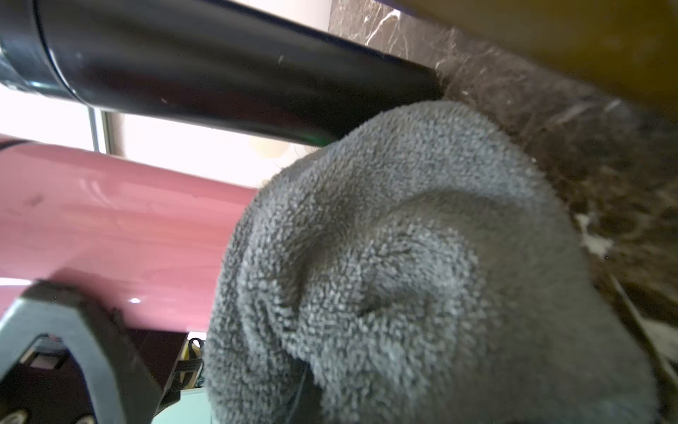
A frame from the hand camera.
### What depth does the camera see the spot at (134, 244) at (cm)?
9.9 centimetres

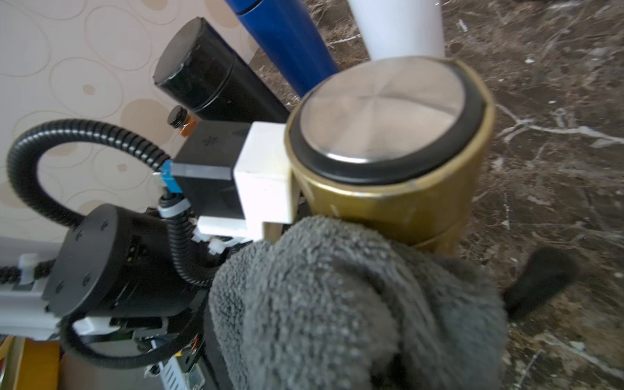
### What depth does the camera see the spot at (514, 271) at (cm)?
20.4 centimetres

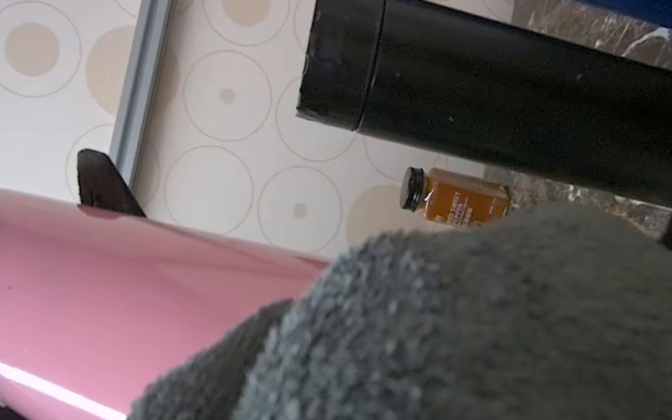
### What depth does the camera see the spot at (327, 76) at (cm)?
24.1 centimetres

